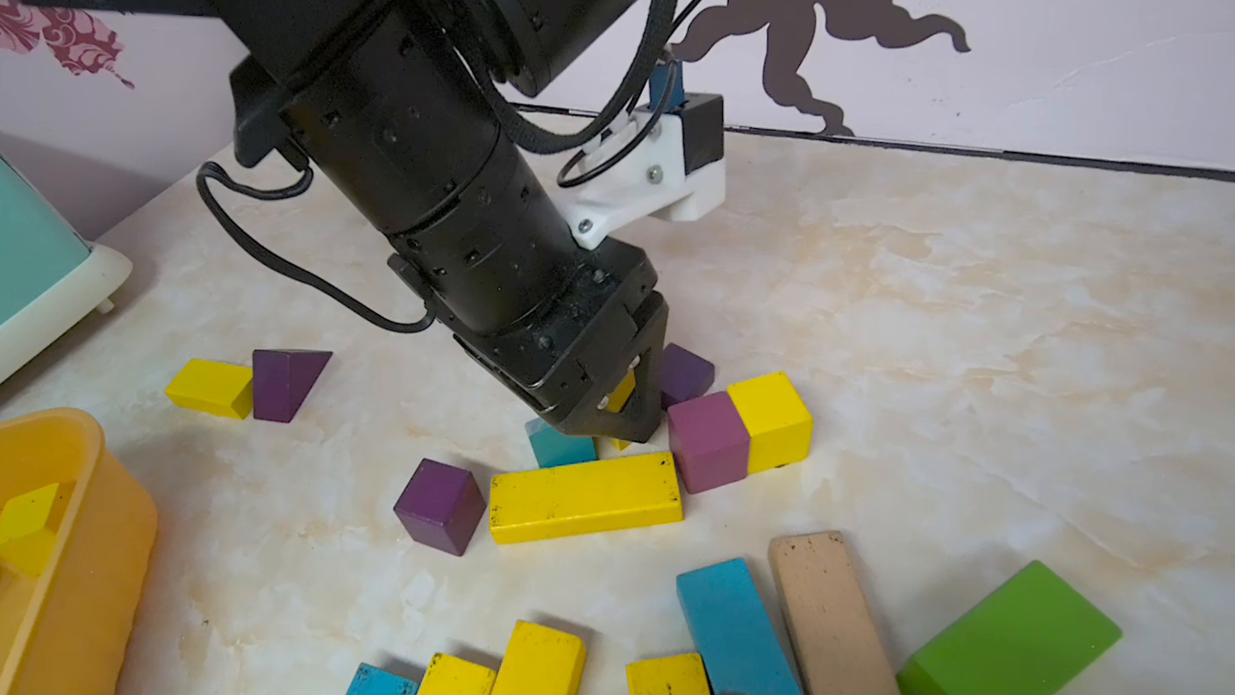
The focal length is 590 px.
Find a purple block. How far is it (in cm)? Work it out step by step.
Location: (440, 505)
Edges: (406, 487), (477, 525)
Apparent size = √((477 - 406)² + (525 - 487)²) = 81 px
True size ≈ 3.8 cm
Depth = focal length × true size / apparent size = 590 × 3.8 / 81 = 27.7 cm
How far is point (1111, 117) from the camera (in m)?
0.395
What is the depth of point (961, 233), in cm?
36.3
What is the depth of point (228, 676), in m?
0.273
